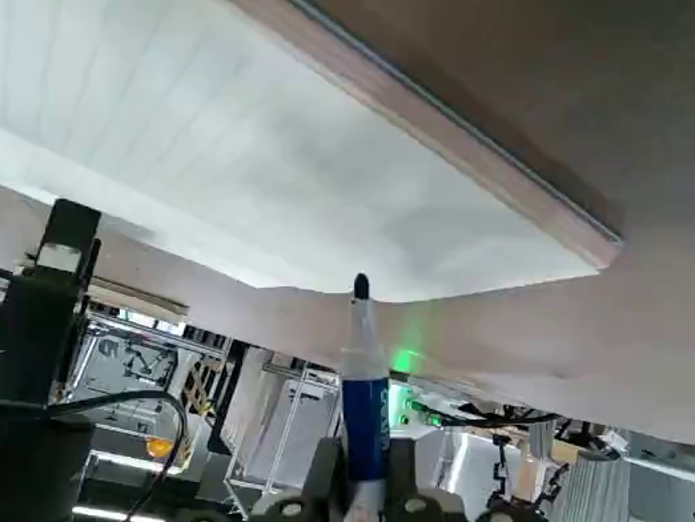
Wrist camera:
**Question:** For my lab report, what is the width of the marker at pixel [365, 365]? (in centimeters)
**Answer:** Approx. 1.3 centimeters

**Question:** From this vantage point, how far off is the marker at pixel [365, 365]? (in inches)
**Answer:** Approx. 5.6 inches

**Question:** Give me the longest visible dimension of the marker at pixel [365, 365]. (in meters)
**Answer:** Approx. 0.057 meters

